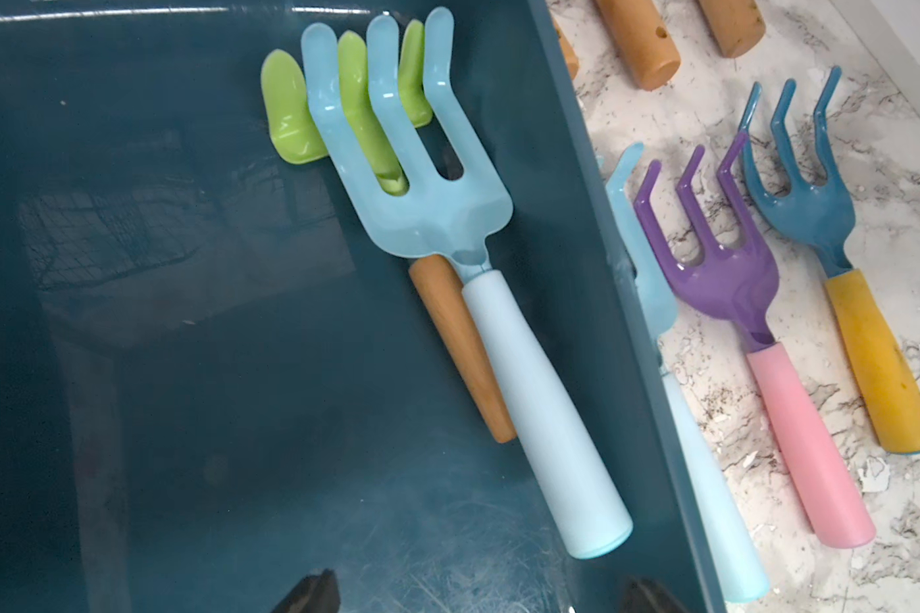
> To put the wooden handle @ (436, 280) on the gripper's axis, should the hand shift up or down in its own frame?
Up.
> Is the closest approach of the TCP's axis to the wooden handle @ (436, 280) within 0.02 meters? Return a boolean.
False
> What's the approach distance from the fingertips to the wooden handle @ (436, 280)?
11.3 centimeters.
